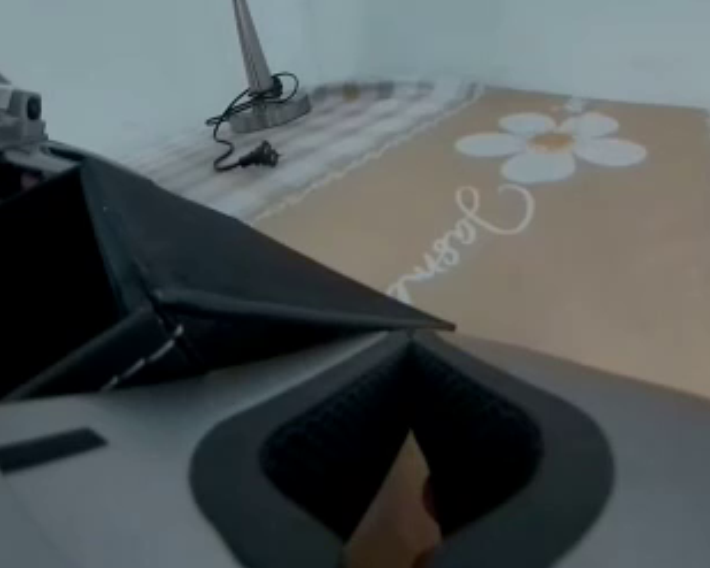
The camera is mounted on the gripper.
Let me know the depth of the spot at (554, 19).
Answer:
0.301 m, roughly.
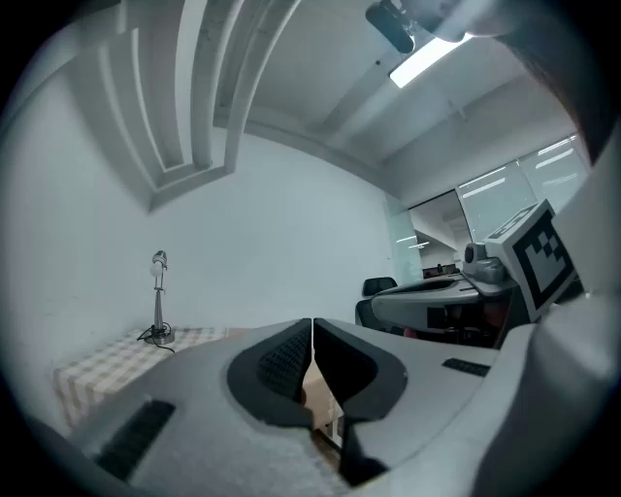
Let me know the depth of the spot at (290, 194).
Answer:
1.217 m, roughly.
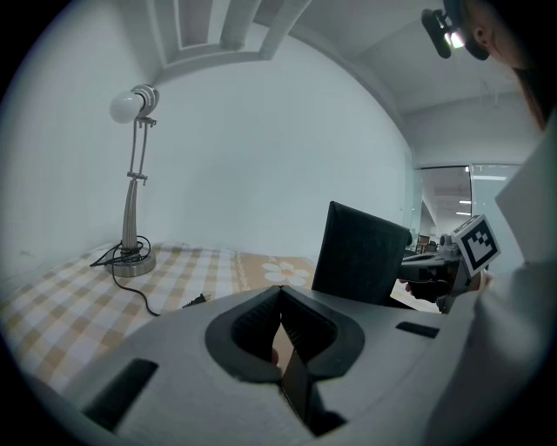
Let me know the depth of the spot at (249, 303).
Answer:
0.075 m, roughly.
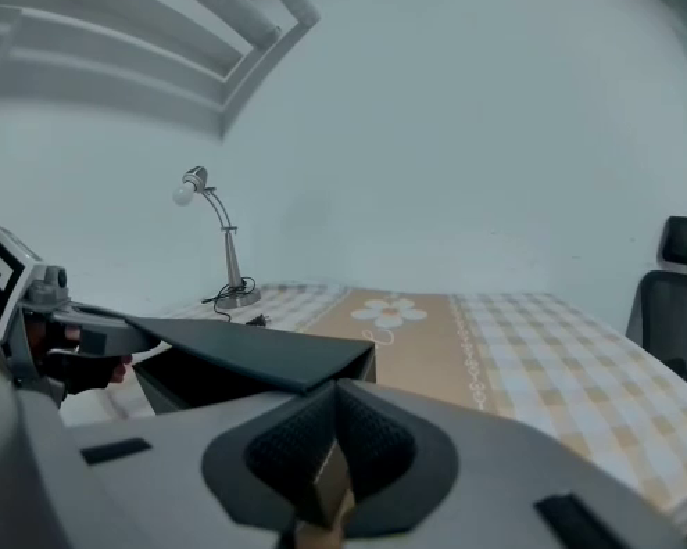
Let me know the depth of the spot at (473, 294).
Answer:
0.558 m, roughly.
